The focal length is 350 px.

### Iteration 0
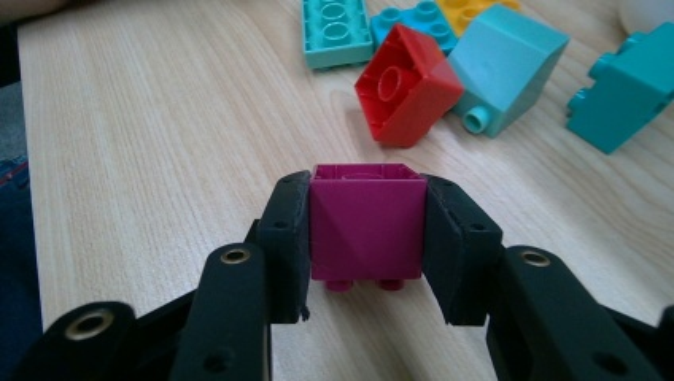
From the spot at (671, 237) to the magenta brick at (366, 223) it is 10.3 centimeters.

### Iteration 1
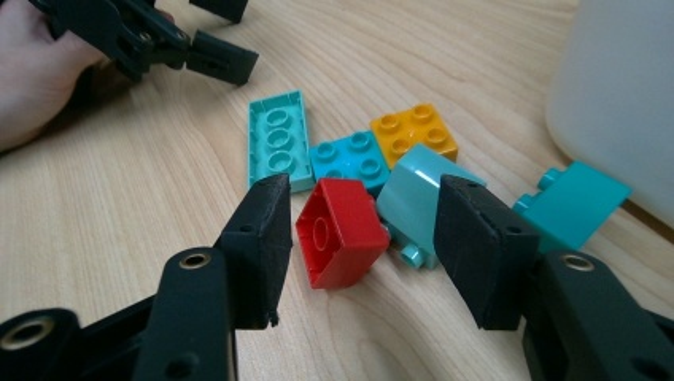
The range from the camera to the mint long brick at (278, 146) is 17.8 centimeters.
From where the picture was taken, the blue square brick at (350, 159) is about 15.5 centimeters away.

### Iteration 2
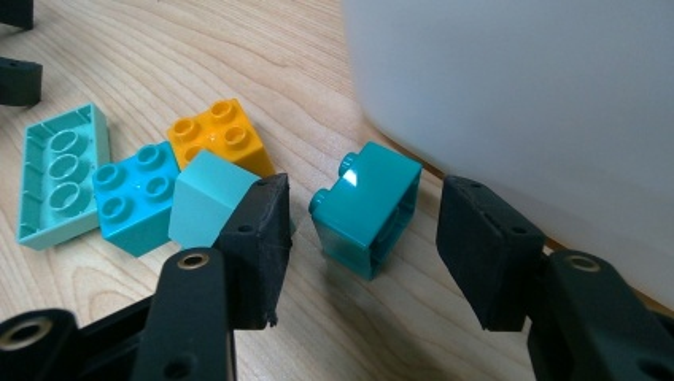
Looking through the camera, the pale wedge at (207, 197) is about 10.6 centimeters away.

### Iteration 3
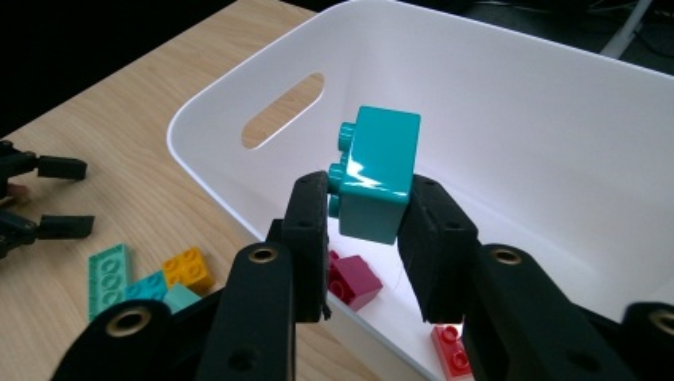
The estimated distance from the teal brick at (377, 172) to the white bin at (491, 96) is 17.5 centimeters.
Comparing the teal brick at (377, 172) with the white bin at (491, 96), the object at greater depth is the white bin.
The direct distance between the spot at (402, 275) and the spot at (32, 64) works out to 79.0 centimeters.
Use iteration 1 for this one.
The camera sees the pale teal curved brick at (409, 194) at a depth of 13.1 centimeters.
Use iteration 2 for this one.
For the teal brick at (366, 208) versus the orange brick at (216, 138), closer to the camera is the teal brick.
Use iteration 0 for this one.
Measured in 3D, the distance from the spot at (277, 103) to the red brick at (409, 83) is 6.6 centimeters.
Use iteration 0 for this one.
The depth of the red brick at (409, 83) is 12.3 centimeters.
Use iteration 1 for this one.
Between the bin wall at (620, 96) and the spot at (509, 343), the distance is 9.1 centimeters.
